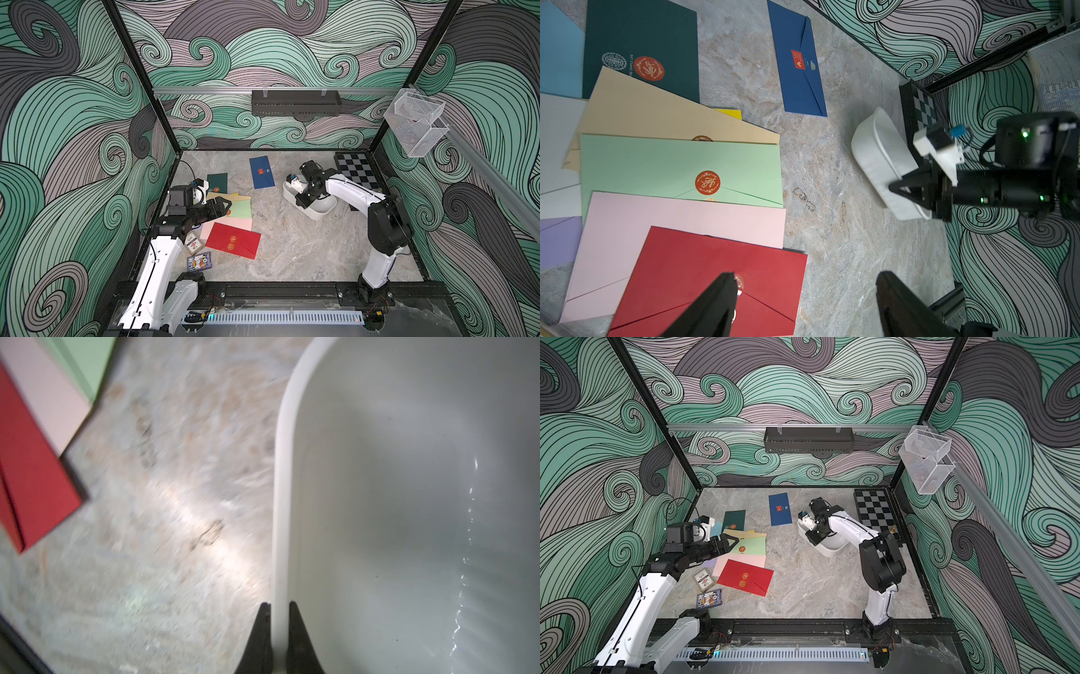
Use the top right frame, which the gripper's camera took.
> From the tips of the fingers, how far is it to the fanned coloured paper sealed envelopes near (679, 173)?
22.2cm
